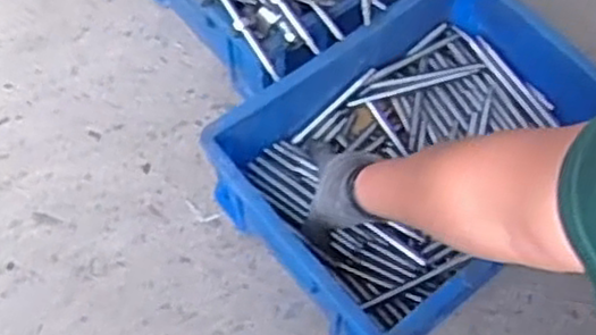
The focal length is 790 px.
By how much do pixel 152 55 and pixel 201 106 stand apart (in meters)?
0.10

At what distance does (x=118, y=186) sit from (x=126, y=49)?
202 millimetres

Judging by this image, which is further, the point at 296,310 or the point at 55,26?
the point at 55,26

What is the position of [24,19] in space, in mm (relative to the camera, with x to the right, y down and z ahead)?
(-366, -197, 1063)

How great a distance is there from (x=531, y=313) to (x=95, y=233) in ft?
1.66

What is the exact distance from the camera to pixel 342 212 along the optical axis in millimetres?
791

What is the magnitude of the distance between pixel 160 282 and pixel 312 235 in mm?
181

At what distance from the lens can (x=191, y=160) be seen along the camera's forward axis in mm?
975

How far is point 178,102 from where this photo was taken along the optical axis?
1.01m

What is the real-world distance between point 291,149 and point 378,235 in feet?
0.50

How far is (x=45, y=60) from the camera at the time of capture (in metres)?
1.03

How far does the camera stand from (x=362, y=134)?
961 millimetres

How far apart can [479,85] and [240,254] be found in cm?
35.4

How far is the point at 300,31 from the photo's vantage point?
0.86 meters

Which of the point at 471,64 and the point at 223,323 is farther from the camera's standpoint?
the point at 471,64

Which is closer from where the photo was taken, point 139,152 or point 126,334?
point 126,334

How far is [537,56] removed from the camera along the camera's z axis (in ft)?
3.10

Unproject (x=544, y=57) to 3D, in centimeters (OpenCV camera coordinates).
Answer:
(29.4, -13.1, 94.0)

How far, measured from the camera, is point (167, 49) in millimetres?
1057

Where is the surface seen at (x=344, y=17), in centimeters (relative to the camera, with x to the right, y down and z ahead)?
(5.4, -17.5, 92.5)

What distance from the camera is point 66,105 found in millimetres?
1002
